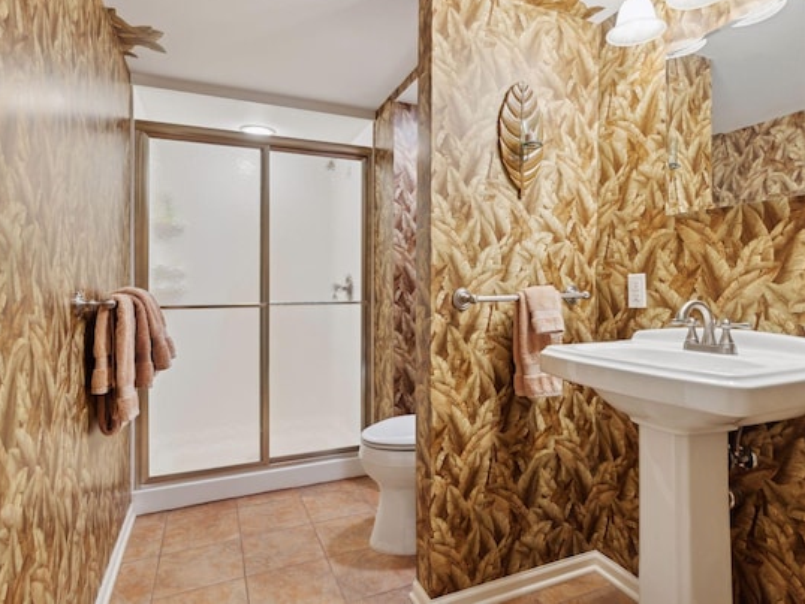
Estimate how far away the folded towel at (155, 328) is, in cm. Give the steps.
Endpoints: (129, 286), (168, 368)
Real size ≈ 34.0 cm
Size in pixels = √((168 - 129)² + (368 - 286)²) = 91 px
Focal length ≈ 490 px
Depth = focal length · real size / size in pixels = 490 · 34.0 / 91 = 183.1 cm
